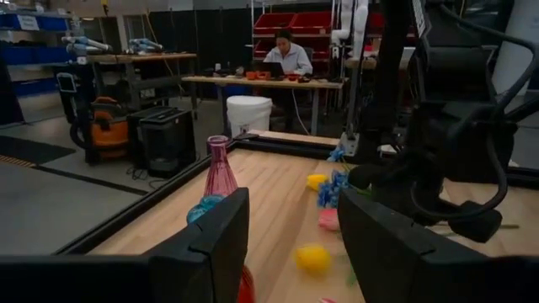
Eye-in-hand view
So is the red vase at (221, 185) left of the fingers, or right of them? left
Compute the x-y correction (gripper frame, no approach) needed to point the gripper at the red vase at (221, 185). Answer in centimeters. left: 9.1; down: 14.3
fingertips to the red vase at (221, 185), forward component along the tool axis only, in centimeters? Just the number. 30.1
